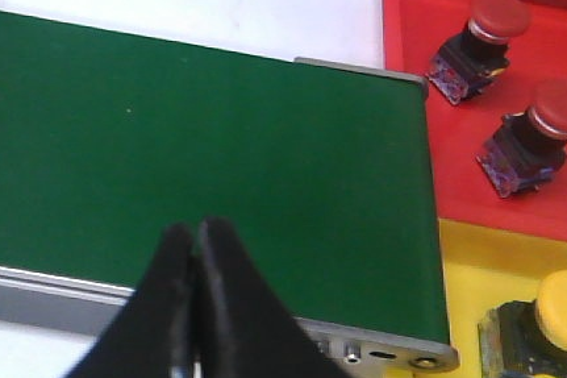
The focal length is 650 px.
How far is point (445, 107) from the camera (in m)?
0.454
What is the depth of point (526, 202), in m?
0.410
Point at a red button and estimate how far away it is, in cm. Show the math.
Pixel: (500, 12)
Endpoints: (471, 14), (529, 14)
Size in pixels = 529 - 471 = 58 px
Real size: about 3.5 cm
Depth = focal length * real size / size in pixels = 650 * 3.5 / 58 = 39.2 cm
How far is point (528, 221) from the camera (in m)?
0.369
